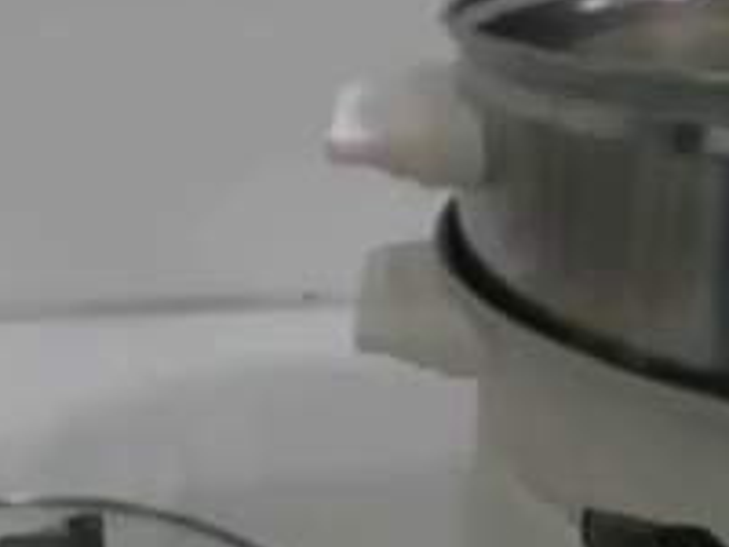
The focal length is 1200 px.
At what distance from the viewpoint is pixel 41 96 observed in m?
0.688

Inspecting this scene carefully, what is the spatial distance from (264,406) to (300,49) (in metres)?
0.212

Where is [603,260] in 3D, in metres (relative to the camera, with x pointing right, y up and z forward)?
(0.057, 0.003, 0.296)

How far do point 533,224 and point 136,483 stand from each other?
11.27 inches

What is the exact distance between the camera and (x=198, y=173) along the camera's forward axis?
0.708 meters

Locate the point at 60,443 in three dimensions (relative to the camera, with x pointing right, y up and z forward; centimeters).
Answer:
(-15.0, -8.3, 57.9)

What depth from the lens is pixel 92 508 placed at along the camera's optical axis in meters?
0.513

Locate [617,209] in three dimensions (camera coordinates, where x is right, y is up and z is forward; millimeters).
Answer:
(59, 15, 288)

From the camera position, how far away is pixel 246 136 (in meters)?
0.702

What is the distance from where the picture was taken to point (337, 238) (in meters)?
0.725

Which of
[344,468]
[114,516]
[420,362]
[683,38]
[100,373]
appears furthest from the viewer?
[100,373]

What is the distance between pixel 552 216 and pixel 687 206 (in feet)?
0.148

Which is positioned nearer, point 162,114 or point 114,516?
point 114,516

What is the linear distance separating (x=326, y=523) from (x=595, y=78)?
0.921 ft

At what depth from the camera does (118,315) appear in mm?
728

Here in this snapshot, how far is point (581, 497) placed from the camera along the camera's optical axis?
1.088 feet

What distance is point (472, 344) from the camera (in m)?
0.354

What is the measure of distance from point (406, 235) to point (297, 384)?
0.140 metres

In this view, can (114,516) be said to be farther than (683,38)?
Yes

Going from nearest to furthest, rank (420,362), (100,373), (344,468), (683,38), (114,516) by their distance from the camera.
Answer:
(420,362)
(683,38)
(114,516)
(344,468)
(100,373)

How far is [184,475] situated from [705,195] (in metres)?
0.337

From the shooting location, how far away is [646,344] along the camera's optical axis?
0.292m
